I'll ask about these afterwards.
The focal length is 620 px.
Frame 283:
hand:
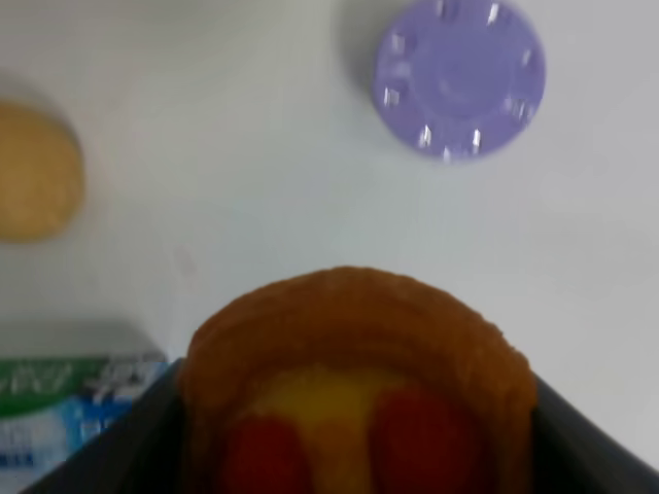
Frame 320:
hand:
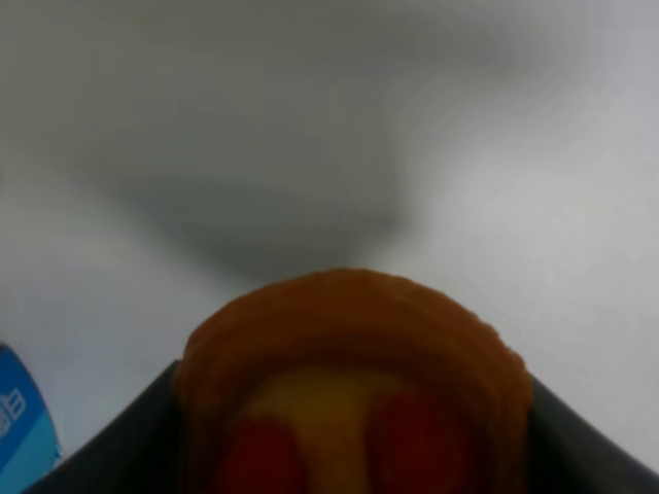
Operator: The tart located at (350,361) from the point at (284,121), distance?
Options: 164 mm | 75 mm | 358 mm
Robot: 75 mm
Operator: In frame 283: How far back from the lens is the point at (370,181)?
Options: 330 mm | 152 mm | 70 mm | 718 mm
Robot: 330 mm
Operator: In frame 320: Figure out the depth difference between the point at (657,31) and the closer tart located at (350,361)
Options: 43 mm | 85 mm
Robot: 43 mm
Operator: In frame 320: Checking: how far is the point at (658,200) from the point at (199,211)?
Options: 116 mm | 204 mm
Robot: 116 mm
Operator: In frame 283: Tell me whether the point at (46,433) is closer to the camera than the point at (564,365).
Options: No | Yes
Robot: Yes
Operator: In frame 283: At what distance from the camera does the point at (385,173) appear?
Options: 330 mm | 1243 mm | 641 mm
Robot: 330 mm
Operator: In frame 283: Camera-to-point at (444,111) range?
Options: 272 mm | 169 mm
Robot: 272 mm
